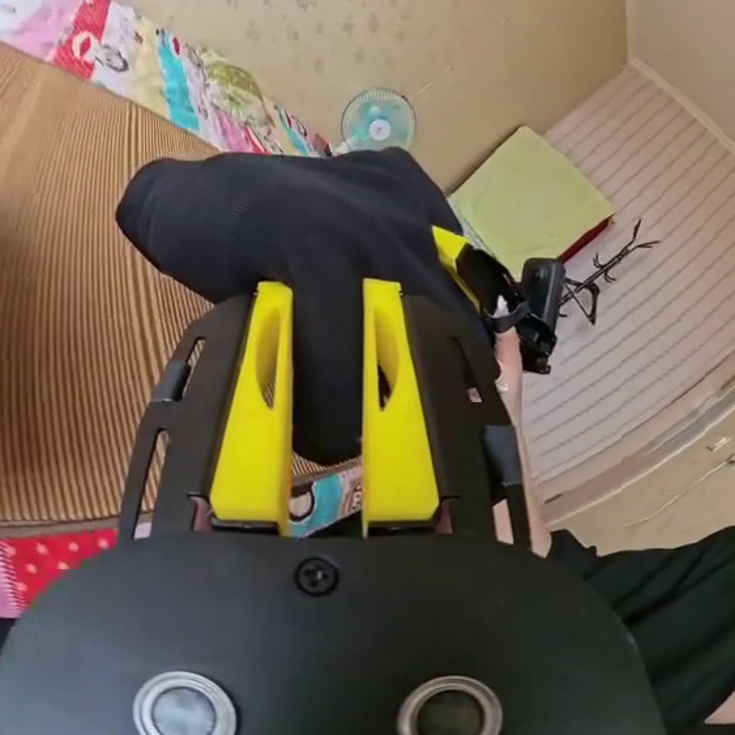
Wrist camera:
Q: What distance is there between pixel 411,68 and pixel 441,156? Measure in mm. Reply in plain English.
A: Straight-line distance, pixel 411,68 to pixel 441,156: 942 mm.
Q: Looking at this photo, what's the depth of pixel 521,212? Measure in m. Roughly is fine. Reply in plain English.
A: The distance from the camera to pixel 521,212 is 2.88 m.
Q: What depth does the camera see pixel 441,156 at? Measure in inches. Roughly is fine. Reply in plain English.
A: Pixel 441,156 is at a depth of 110 in.
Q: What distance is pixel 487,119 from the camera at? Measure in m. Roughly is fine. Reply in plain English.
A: The estimated depth of pixel 487,119 from the camera is 2.57 m.
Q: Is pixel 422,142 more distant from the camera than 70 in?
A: Yes.
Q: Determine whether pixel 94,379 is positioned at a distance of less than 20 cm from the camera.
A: No.
